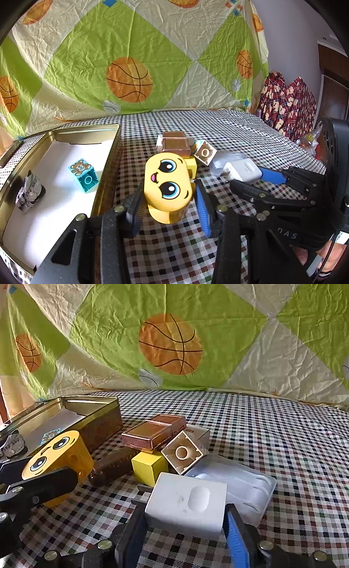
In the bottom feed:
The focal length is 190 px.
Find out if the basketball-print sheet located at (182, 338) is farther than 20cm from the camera yes
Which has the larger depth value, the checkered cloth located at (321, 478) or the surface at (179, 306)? surface at (179, 306)
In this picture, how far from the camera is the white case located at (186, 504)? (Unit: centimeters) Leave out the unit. 10.4
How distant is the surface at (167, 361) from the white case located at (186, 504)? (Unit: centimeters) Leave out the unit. 40.1
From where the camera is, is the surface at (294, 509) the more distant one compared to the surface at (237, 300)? no
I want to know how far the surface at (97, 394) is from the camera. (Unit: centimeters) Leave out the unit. 54.0
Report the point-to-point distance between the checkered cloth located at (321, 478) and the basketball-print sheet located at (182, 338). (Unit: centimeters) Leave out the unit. 39.3
